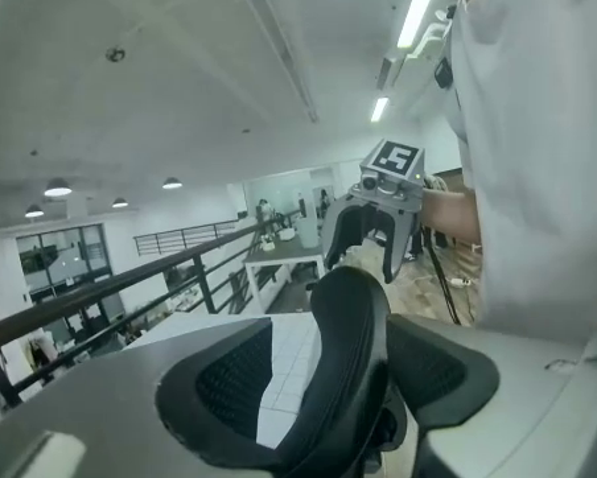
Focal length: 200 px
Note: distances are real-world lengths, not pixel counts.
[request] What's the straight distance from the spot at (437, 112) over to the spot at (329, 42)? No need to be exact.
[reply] roughly 3.1m
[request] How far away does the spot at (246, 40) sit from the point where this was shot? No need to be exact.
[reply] 1.9m from the camera.
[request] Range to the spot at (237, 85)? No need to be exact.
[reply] Roughly 3.0m.
